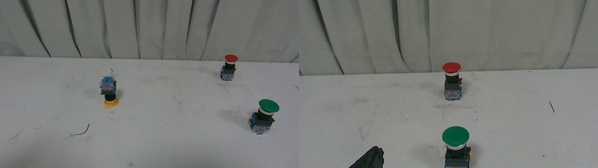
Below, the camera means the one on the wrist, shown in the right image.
Prompt: What is the fingertip distance to the green-capped switch @ (x=455, y=152)? Report lengths in inches.
Response: 11.5 inches

